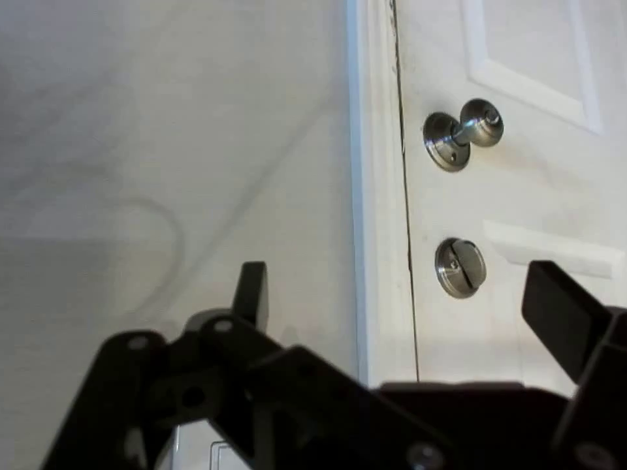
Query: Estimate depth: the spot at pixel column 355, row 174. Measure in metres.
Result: Approximately 0.435 meters
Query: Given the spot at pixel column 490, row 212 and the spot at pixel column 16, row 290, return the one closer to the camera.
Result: The spot at pixel column 16, row 290
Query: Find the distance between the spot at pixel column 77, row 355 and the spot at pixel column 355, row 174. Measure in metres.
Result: Approximately 0.265 meters
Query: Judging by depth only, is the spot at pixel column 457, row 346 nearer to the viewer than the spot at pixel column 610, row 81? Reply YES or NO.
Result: YES
